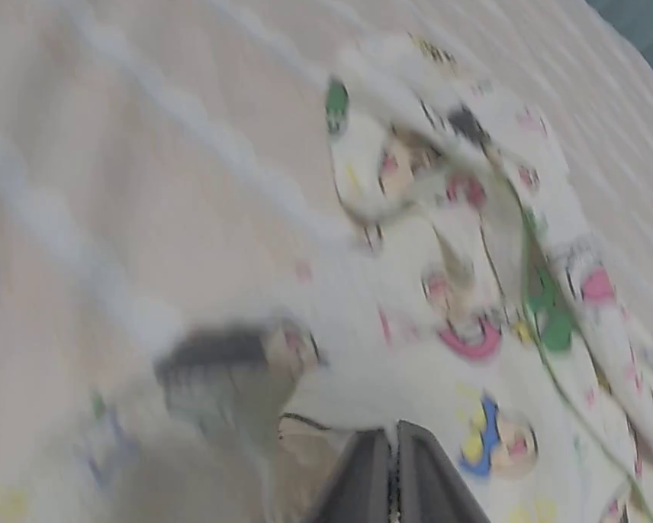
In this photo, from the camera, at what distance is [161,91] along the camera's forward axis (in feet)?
0.540

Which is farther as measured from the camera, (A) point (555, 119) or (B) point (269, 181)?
(A) point (555, 119)

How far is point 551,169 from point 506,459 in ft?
0.488

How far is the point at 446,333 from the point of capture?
0.169 m

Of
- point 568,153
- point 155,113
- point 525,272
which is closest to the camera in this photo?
point 155,113

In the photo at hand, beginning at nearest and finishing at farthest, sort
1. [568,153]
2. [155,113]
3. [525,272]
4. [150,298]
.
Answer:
[150,298] → [155,113] → [525,272] → [568,153]

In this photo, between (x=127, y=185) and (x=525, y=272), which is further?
(x=525, y=272)

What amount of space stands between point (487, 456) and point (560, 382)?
0.061 metres

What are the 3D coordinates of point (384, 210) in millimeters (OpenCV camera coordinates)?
(27, -24, 184)

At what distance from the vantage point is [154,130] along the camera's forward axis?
15.6 centimetres

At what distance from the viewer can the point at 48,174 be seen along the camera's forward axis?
0.433 ft

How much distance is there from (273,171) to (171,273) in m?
0.063

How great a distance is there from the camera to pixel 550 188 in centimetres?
18.1

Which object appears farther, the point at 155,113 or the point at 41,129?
the point at 155,113

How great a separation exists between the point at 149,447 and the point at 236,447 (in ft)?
0.089

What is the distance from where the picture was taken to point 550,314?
18.1 cm

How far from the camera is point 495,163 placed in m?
0.181

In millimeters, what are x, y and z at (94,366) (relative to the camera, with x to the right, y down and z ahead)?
(-72, 33, 115)

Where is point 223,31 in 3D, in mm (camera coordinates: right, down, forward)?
(-59, -122, 193)

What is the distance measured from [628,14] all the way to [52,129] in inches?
56.02

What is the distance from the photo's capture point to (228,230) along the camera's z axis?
0.151 meters

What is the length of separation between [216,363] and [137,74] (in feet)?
0.431

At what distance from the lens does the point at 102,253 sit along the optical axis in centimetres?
13.0
